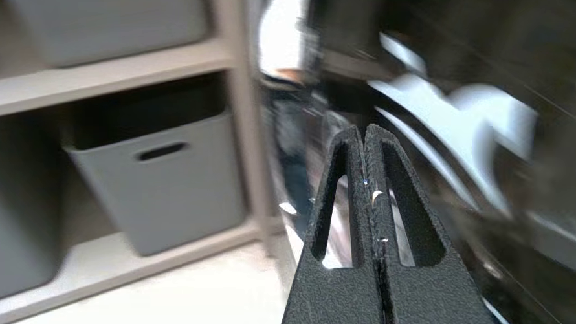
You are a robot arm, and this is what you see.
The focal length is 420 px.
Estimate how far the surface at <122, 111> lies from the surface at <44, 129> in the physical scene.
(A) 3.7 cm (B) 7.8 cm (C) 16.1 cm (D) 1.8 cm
C
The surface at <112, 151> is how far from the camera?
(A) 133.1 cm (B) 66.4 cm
B
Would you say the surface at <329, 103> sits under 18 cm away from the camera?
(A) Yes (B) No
B
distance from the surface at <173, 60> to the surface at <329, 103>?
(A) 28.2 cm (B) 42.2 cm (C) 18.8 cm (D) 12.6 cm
B
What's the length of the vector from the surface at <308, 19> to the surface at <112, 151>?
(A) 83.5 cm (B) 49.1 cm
B
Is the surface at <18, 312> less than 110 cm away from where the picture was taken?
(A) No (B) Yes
B
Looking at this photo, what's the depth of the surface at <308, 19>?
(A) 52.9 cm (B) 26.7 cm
B
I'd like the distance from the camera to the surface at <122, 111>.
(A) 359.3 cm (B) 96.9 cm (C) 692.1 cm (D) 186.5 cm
B
